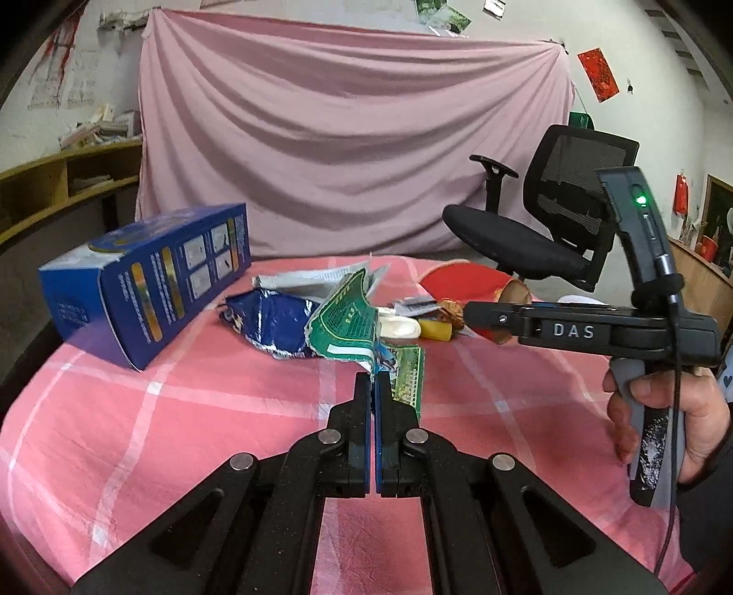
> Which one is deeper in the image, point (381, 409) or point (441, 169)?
point (441, 169)
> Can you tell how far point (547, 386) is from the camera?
approx. 7.2 in
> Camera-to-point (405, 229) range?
approx. 41.7 in
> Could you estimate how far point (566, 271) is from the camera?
approx. 23.1 in
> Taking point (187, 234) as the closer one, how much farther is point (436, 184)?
approx. 32.9 in
